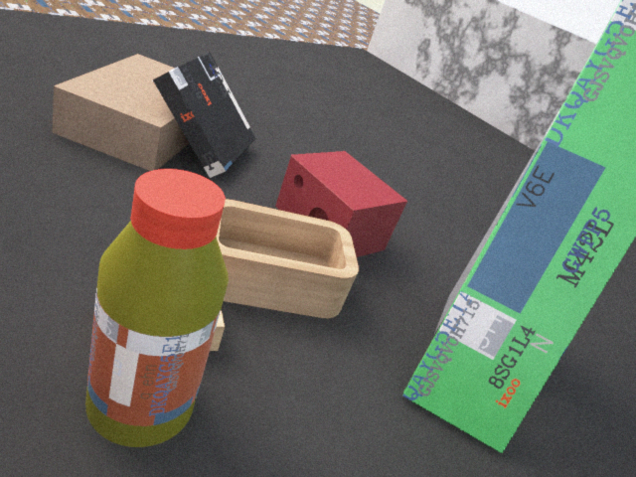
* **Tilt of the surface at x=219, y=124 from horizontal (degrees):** 46 degrees
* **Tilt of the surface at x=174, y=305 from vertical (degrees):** 25 degrees
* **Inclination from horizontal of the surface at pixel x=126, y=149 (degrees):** 90 degrees
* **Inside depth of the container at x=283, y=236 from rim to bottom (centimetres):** 2.6 cm
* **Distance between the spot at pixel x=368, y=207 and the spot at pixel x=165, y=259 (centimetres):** 20.4 cm
